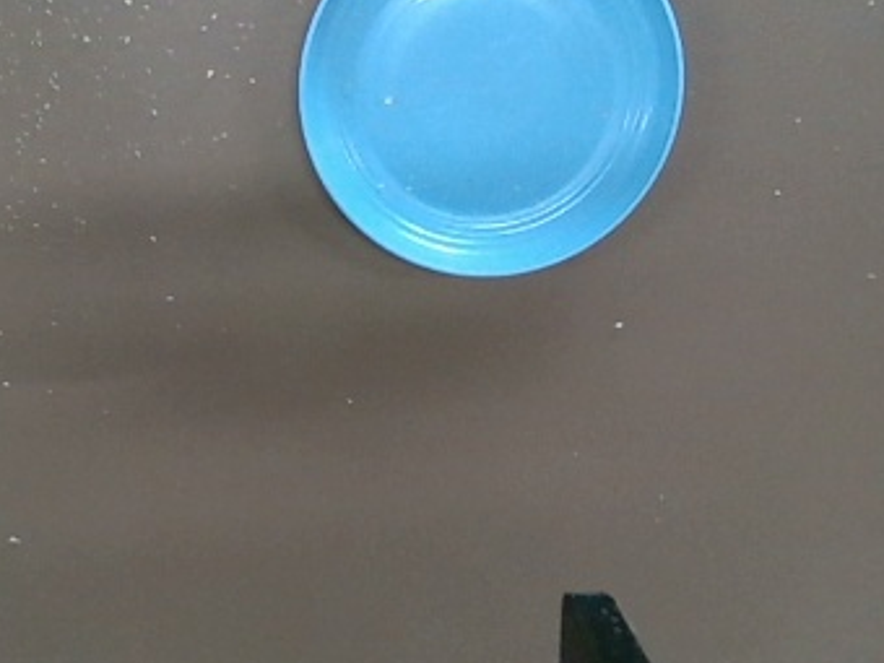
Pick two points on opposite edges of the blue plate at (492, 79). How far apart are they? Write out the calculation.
True size: about 19.7 cm
Opposite edges: (300, 83), (682, 83)
Apparent size = 682 - 300 = 382 px
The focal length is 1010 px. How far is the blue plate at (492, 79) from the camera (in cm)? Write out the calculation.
Depth = focal length * true size / apparent size = 1010 * 19.7 / 382 = 52.1 cm
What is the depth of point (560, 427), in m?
0.590
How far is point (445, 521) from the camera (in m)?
0.605
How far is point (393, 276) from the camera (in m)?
0.566
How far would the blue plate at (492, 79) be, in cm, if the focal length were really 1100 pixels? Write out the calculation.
Depth = focal length * true size / apparent size = 1100 * 19.7 / 382 = 56.7 cm
